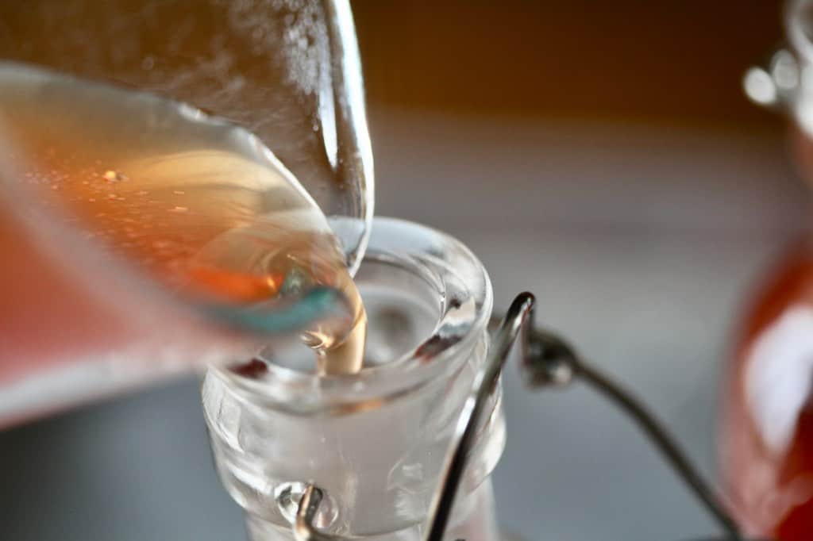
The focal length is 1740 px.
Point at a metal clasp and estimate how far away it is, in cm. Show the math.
Position in the image: (537, 374)
Opposite edges: (303, 494), (641, 406)
Apparent span = sqrt((641 - 303)^2 + (494 - 406)^2) = 349 px
Real span ≈ 4.3 cm
Distance = focal length * real span / apparent span = 1740 * 4.3 / 349 = 21.4 cm
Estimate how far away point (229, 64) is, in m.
0.190
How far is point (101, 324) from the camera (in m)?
0.149
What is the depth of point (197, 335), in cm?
14.7
